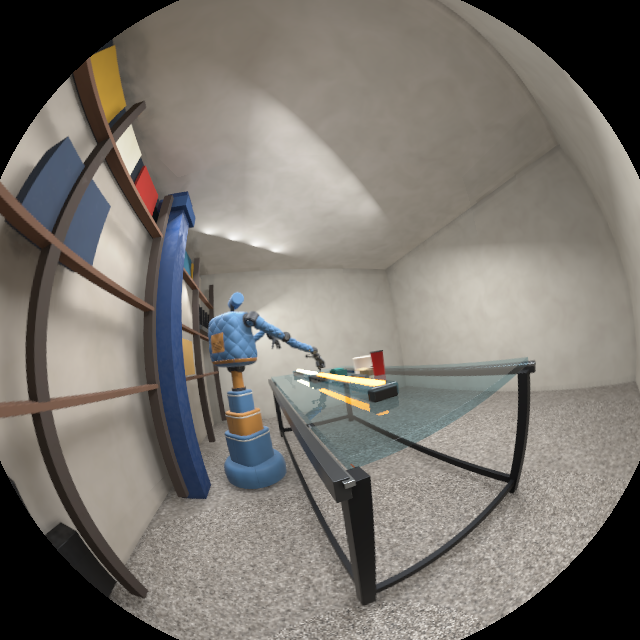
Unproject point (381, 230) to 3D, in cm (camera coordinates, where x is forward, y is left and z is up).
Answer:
(311.8, -100.0, 145.6)

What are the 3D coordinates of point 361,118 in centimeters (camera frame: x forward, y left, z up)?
(116.0, -34.6, 168.1)

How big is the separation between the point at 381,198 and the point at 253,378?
3.54 meters

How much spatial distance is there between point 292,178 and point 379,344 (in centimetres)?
366.6

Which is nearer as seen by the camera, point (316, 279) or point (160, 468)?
point (160, 468)

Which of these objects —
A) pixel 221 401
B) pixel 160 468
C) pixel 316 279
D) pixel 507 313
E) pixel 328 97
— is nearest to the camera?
pixel 328 97

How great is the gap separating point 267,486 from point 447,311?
3.64 meters

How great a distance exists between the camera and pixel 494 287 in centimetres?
229.3

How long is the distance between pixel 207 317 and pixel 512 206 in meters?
4.91

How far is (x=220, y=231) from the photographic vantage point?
98.19 inches

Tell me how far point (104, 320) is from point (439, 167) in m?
3.34

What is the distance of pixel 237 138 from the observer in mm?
1205

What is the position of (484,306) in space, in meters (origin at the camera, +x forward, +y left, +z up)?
(2.503, -2.485, 0.204)

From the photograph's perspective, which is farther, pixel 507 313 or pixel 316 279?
pixel 316 279

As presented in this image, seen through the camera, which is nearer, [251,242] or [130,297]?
[130,297]

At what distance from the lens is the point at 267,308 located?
3.93 metres

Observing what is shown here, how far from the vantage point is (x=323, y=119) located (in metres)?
1.16

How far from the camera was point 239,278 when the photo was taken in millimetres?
3875

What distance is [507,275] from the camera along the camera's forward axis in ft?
6.73

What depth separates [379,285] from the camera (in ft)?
15.66

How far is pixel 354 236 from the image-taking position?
10.651ft

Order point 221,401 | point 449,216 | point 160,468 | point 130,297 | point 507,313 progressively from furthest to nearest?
point 221,401 > point 449,216 > point 507,313 > point 160,468 > point 130,297

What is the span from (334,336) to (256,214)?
2721 mm
